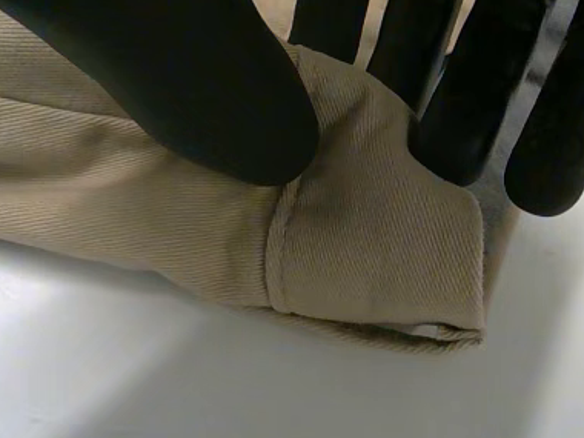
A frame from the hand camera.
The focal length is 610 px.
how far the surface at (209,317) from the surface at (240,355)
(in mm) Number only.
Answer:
11
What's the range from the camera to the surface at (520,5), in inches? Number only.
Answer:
4.6
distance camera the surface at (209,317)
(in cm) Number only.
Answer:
12.6
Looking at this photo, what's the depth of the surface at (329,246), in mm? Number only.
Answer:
122
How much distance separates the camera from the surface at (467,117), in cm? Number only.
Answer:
11.5
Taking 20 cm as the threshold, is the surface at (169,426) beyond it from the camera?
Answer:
No
